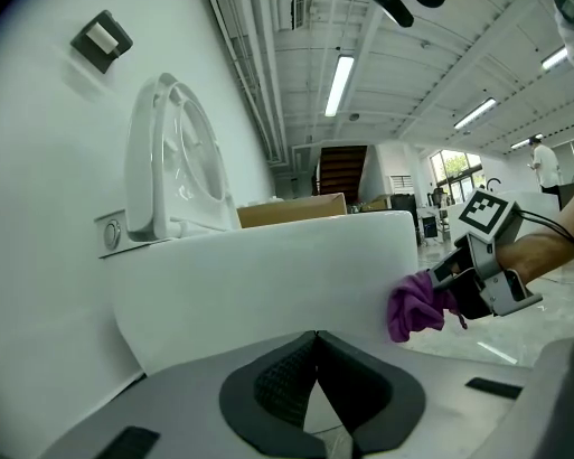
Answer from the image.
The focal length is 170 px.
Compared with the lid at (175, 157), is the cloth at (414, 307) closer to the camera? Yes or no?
Yes

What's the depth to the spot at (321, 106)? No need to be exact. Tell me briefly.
Close to 2681 millimetres.

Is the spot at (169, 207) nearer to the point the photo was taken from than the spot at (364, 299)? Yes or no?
No

